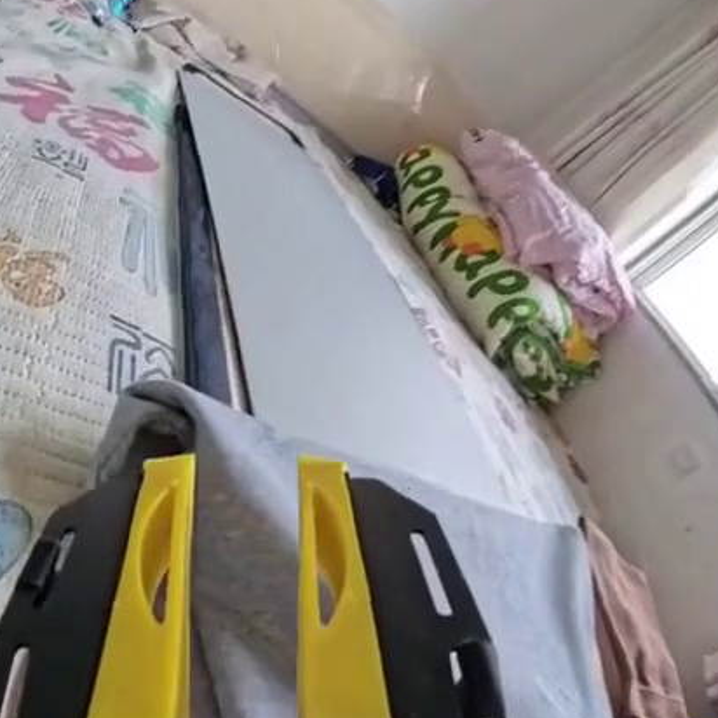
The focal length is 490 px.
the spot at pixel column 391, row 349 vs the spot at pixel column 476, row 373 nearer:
The spot at pixel column 391, row 349
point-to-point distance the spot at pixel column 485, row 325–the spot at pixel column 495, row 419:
54.4 centimetres
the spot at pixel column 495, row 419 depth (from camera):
107.4 centimetres
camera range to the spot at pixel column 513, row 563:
49.1 centimetres
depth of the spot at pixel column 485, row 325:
155.5 centimetres
